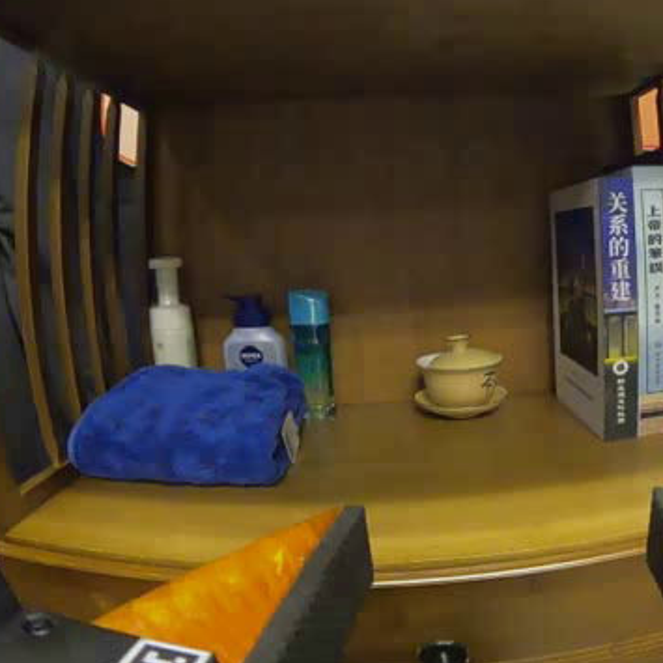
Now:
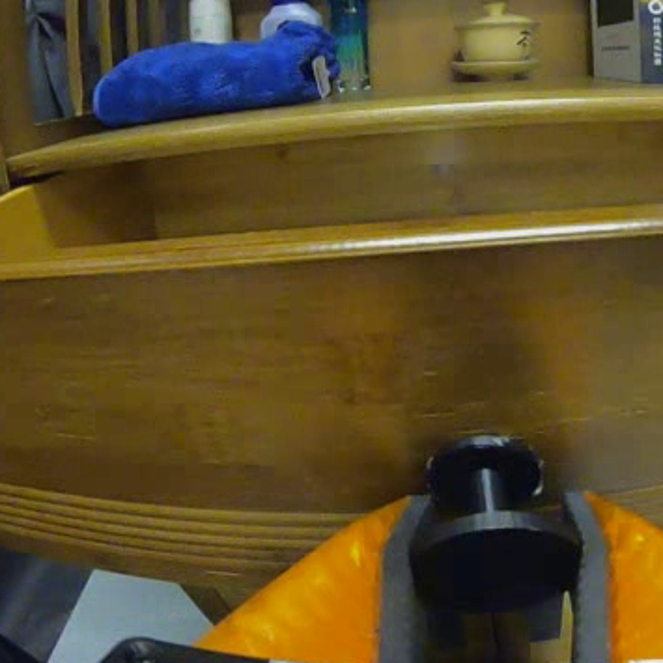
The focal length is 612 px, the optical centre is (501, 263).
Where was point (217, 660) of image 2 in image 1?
on the gripper
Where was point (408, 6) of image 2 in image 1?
[371, 322]
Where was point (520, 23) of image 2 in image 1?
[483, 364]
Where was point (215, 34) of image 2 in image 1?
[179, 352]
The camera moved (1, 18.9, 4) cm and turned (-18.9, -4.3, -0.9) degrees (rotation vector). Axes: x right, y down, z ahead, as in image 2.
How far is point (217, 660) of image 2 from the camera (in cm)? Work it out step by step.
In image 1: it moves with the camera, so can't triangulate
Depth ≈ 6.4 cm
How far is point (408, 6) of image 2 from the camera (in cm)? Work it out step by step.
In image 1: (371, 322)
Lens distortion: too large to triangulate
Depth ≈ 66.5 cm
